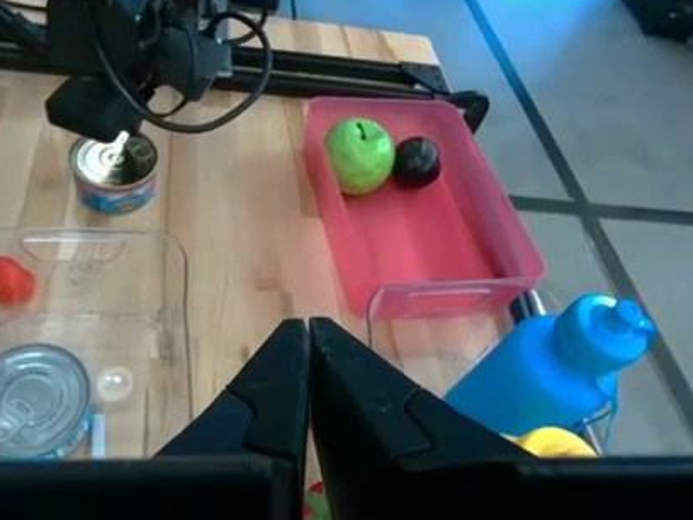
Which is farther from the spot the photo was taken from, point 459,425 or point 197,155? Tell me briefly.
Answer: Probably point 197,155.
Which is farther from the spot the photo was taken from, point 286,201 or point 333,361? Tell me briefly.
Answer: Probably point 286,201.
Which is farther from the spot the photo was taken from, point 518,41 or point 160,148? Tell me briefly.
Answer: Probably point 518,41.
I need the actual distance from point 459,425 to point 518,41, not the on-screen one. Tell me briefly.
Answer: I'd say 3.185 m.
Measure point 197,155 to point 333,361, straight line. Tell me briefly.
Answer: Estimated: 0.563 m.
